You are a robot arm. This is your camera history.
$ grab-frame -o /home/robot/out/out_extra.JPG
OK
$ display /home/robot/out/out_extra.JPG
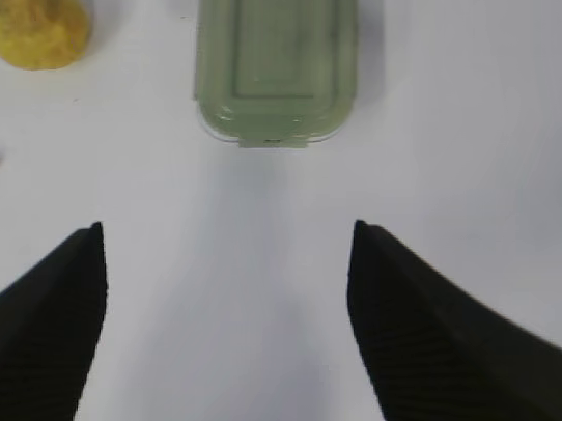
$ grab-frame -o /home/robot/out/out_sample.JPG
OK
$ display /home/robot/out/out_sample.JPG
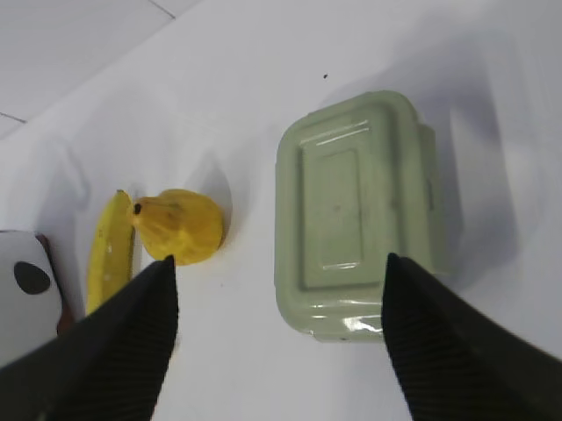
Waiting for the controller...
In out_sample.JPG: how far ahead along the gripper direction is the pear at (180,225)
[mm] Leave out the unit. 214
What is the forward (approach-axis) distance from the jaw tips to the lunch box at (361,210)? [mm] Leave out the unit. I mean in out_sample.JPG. 123
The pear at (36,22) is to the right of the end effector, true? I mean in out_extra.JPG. No.
